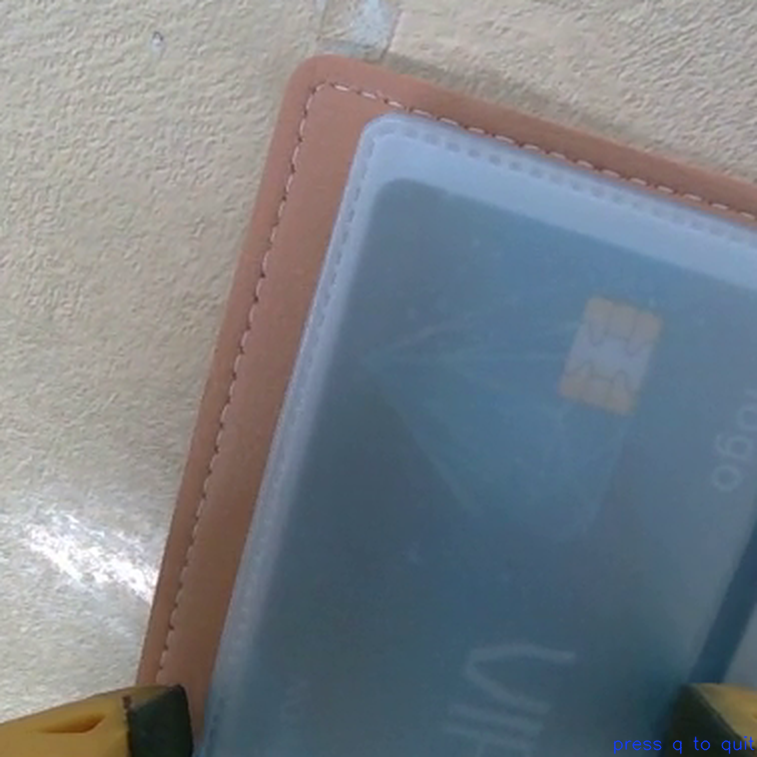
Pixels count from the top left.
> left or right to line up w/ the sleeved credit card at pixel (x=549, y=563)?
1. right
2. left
1
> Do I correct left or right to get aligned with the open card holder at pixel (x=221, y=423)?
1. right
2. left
2
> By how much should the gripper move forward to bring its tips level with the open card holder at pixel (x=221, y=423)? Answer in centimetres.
1.7cm.
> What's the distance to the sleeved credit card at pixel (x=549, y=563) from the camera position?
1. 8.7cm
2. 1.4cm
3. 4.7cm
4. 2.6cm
1
